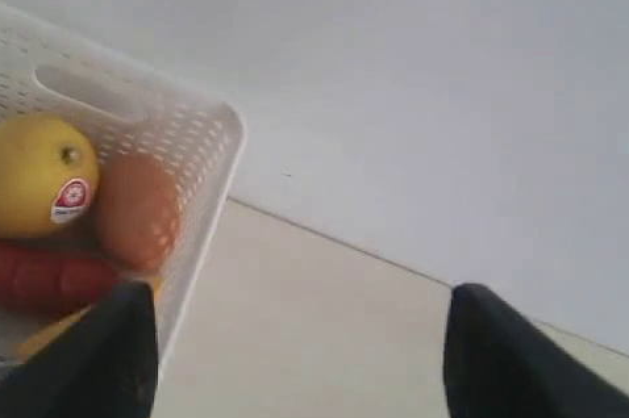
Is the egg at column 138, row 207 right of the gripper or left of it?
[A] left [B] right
A
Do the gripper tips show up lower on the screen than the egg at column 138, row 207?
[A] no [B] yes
B
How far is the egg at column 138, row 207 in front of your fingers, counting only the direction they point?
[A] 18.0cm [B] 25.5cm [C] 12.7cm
A
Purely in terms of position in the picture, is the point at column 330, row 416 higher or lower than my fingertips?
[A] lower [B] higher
A
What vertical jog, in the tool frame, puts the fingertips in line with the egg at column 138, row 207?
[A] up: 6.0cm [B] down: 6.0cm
B
